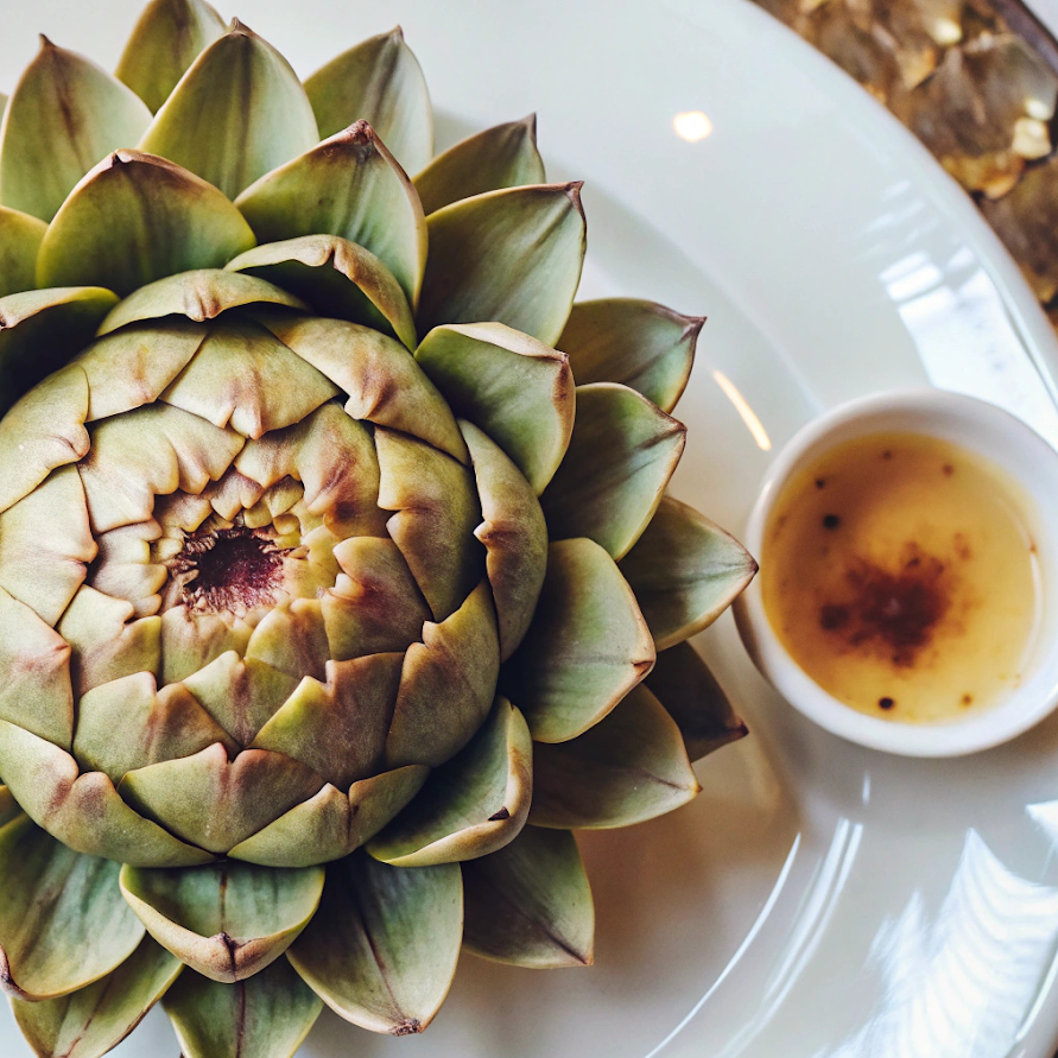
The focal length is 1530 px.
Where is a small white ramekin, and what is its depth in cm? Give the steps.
Position in the image: (1053, 543)
Edge pixels: (951, 755), (958, 394)
Size in pixels = √((958 − 951)² + (755 − 394)²) = 361 px
Real size ≈ 6.1 cm
Depth = focal length × real size ÷ size in pixels = 1530 × 6.1 ÷ 361 = 25.9 cm
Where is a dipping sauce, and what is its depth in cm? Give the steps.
Position in the image: (905, 578)
Edge pixels: (818, 457), (996, 701)
Size in pixels = √((996 − 818)² + (701 − 457)²) = 302 px
Real size ≈ 5.4 cm
Depth = focal length × real size ÷ size in pixels = 1530 × 5.4 ÷ 302 = 27.4 cm
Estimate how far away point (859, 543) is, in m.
0.280
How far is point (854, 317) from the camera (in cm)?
27.7
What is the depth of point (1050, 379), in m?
0.272
